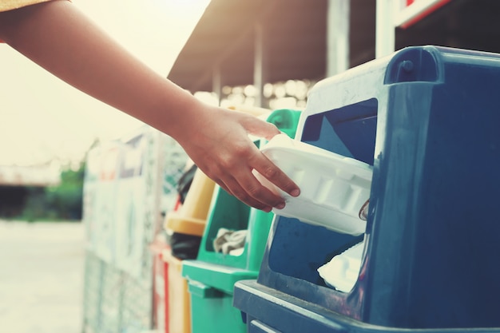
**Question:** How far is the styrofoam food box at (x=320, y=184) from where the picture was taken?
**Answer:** 41.3 inches

